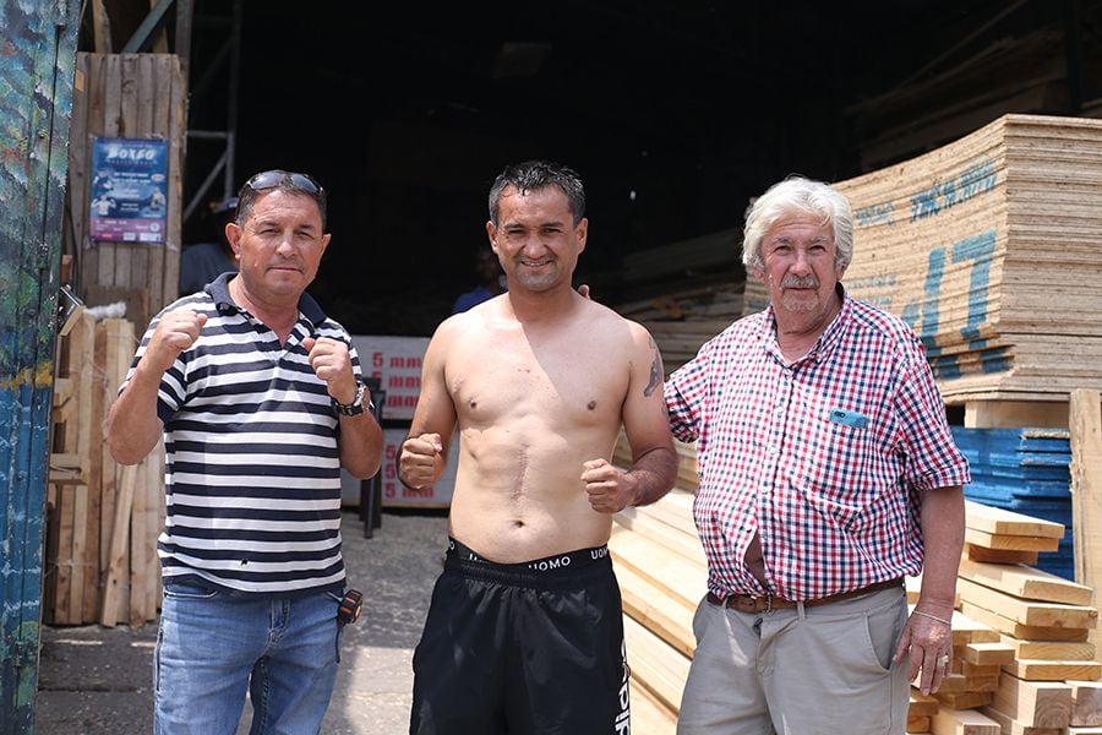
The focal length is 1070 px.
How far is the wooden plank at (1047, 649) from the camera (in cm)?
326.0
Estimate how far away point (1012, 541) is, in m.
3.46
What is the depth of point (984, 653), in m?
3.21
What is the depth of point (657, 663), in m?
4.34
